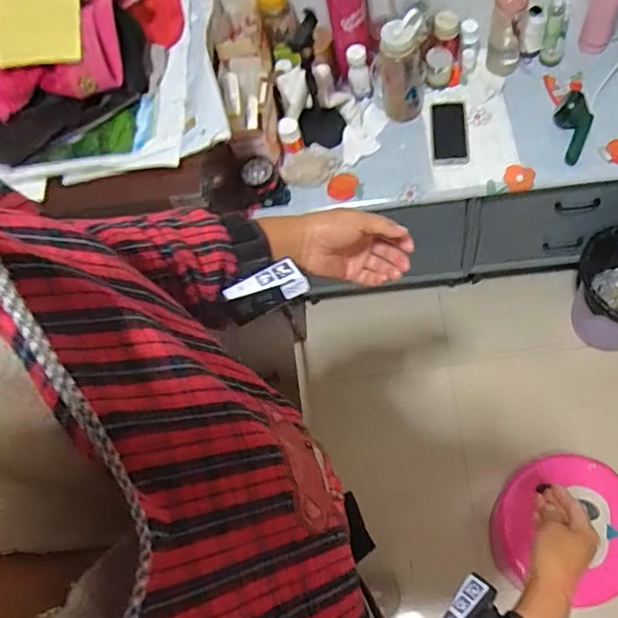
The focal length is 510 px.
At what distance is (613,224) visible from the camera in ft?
3.832

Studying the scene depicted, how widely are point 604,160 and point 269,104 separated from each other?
712 millimetres

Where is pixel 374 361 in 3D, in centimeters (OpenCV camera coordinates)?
(20.8, 16.3, 148.2)

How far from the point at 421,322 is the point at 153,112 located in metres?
0.840

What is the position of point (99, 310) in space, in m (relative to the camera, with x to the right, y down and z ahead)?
(-0.086, 0.004, 0.244)

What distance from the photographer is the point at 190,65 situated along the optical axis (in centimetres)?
106.9

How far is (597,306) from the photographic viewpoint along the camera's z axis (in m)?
1.100

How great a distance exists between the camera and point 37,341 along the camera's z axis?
19.6 cm

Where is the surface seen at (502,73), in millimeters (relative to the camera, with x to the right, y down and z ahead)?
(464, -542, 1194)

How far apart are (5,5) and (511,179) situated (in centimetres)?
94.3

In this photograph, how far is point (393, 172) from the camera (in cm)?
114.8

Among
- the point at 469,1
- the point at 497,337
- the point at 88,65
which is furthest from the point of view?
the point at 497,337

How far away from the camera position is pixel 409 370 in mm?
1447

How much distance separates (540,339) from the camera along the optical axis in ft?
4.534

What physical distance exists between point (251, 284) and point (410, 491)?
105.6 cm

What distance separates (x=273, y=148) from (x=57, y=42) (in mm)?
375

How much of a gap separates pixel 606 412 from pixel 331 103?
106.6 cm

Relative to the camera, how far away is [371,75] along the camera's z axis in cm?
121.9

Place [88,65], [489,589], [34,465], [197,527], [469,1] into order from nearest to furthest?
[34,465]
[197,527]
[489,589]
[88,65]
[469,1]

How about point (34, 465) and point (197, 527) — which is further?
point (197, 527)

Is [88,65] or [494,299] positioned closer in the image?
[88,65]

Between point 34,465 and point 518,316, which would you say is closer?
point 34,465

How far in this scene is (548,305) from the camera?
4.633ft
